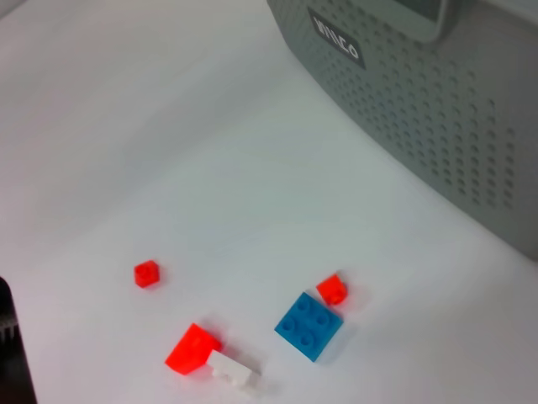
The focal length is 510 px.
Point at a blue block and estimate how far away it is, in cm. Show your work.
Location: (308, 326)
Opposite edges: (288, 311), (329, 341)
Apparent span = √((329 - 288)² + (341 - 311)²) = 51 px
Actual span ≈ 3.3 cm
Depth = focal length × actual span / apparent span = 510 × 3.3 / 51 = 33.0 cm
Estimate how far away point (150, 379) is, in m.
0.35
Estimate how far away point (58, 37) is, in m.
0.62
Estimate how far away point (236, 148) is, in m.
0.43
